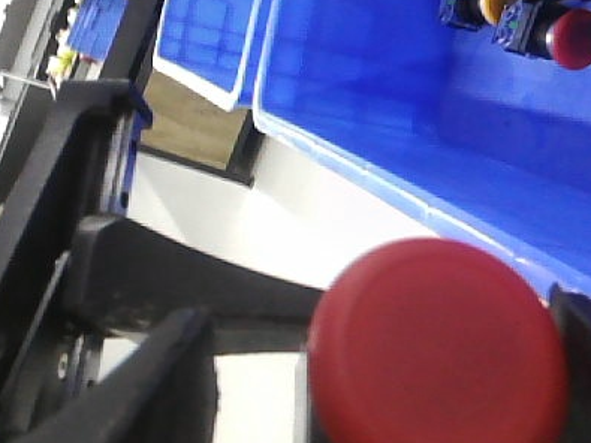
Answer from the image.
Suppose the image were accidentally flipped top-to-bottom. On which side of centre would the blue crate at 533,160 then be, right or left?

right

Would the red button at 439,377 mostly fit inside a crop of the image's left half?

no

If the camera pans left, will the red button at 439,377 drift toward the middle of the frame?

no

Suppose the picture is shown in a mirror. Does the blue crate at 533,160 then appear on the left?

yes

